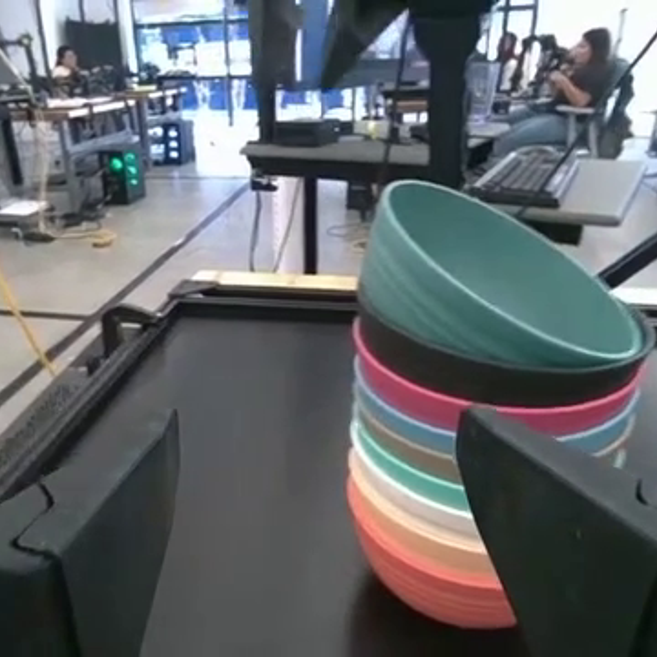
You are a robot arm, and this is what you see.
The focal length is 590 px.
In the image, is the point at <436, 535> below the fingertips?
Yes.

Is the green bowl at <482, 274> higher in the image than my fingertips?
Yes.

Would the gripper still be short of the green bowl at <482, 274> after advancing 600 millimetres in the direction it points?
No.

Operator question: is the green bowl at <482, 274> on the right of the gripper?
Yes.

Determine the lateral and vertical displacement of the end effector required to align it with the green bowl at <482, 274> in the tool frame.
Right: 121 millimetres, then down: 34 millimetres.

